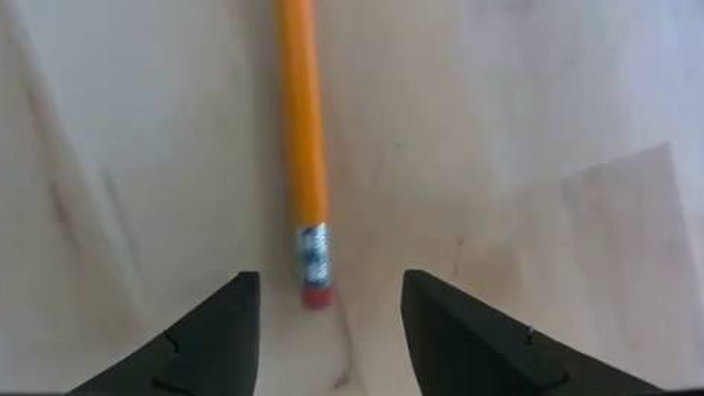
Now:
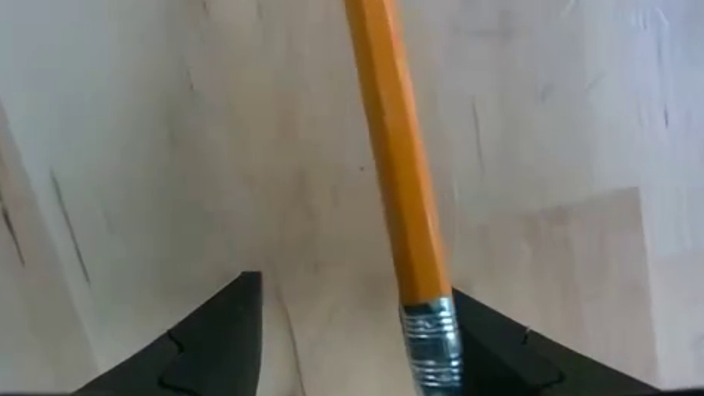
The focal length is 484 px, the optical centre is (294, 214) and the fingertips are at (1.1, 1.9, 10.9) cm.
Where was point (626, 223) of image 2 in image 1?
[659, 183]
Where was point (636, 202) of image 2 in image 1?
[667, 161]
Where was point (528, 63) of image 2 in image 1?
[550, 31]
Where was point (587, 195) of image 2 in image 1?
[618, 157]
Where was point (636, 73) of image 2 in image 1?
[656, 34]
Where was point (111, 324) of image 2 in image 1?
[165, 317]
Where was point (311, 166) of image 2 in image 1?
[351, 147]
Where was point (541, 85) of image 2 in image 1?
[563, 52]
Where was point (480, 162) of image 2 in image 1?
[511, 131]
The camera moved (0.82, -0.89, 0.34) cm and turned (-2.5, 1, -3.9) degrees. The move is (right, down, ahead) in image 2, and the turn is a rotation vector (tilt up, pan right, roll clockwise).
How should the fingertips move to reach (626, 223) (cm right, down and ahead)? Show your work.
Same point in image 1: (659, 183)
Lens distortion: small
With the camera's turn undone = (659, 183) rotated by (2.5, -1, 3.9) degrees = (649, 187)
Shift in y = 187 − 223 = -36 px
Pixels from centre = 187 − 214 = -27 px
Depth = (focal length × move down − pixels from centre × move ahead) / shift = (484 × (-0.89) − (-27) × 0.34) / (-36) = (-430.76 − (-9.18)) / (-36) = -421.58 / (-36) = 11.7 cm
Right of the camera = (x − centre x) × depth / focal length = (626 − 294) × 11.7 / 484 = 8.0 cm
Down from the camera = (y − centre y) × depth / focal length = (223 − 214) × 11.7 / 484 = 0.2 cm
From the fingertips = (right, down, depth) − fingertips = (8.0, 0.2, 11.7) − (1.1, 1.9, 10.9) = (6.9, -1.7, 0.8) cm
Between the fingers? no
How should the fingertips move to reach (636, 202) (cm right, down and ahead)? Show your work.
Same point in image 1: (667, 161)
Lens distortion: small
With the camera's turn undone = (667, 161) rotated by (2.5, -1, 3.9) degrees = (659, 165)
Shift in y = 165 − 202 = -37 px
Pixels from centre = 165 − 214 = -49 px
Depth = (focal length × move down − pixels from centre × move ahead) / shift = (484 × (-0.89) − (-49) × 0.34) / (-37) = (-430.76 − (-16.66)) / (-37) = -414.1 / (-37) = 11.2 cm
Right of the camera = (x − centre x) × depth / focal length = (636 − 294) × 11.2 / 484 = 7.9 cm
Down from the camera = (y − centre y) × depth / focal length = (202 − 214) × 11.2 / 484 = -0.3 cm
From the fingertips = (right, down, depth) − fingertips = (7.9, -0.3, 11.2) − (1.1, 1.9, 10.9) = (6.8, -2.2, 0.3) cm
Between the fingers? no
